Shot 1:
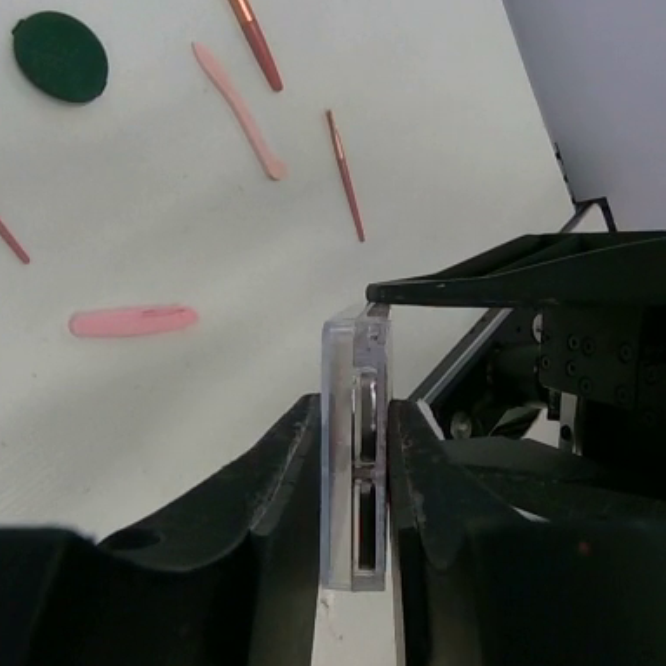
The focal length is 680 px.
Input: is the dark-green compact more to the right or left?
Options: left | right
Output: left
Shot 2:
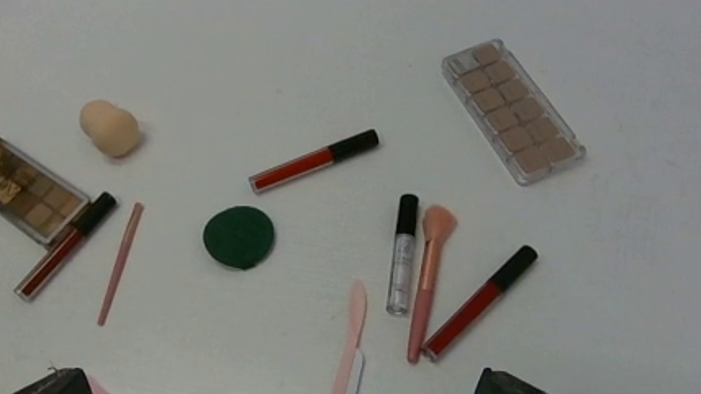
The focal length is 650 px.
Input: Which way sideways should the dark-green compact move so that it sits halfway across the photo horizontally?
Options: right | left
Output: right
